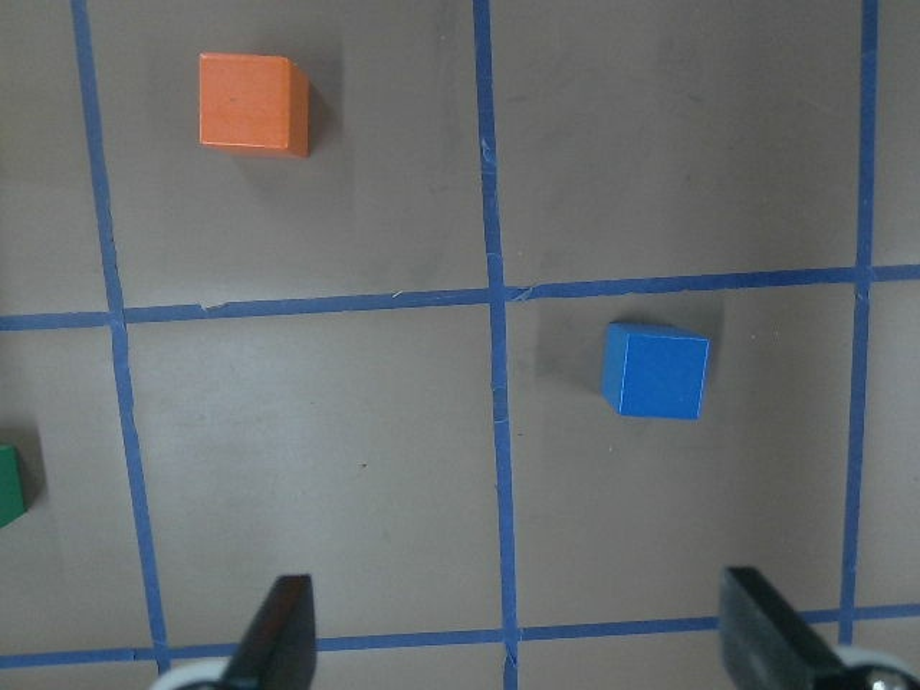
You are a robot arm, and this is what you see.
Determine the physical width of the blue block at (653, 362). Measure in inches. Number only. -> 2.4
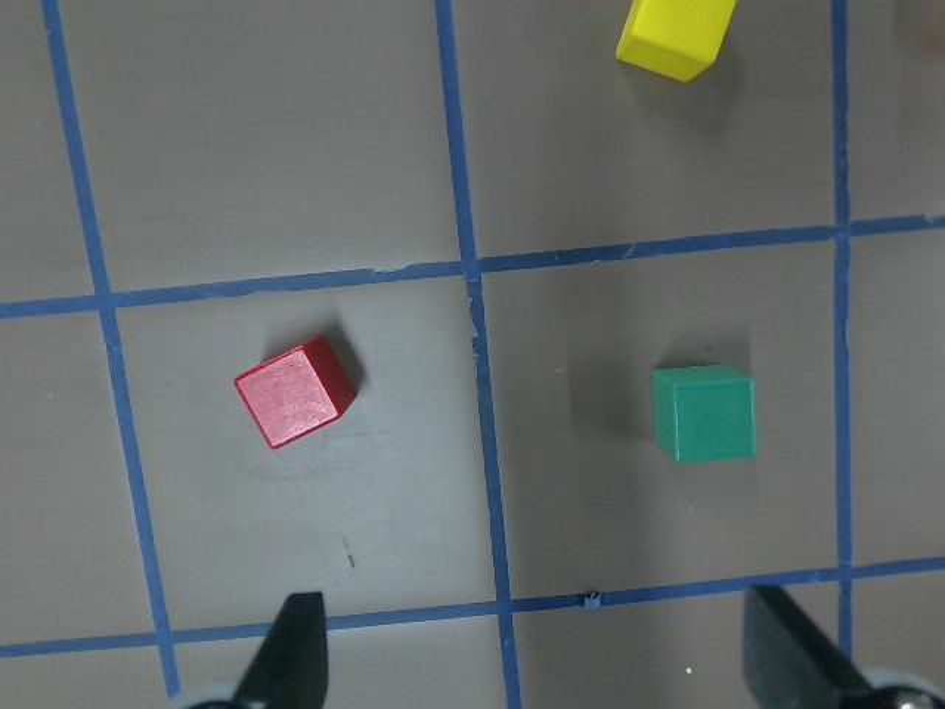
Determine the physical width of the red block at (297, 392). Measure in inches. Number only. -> 2.4
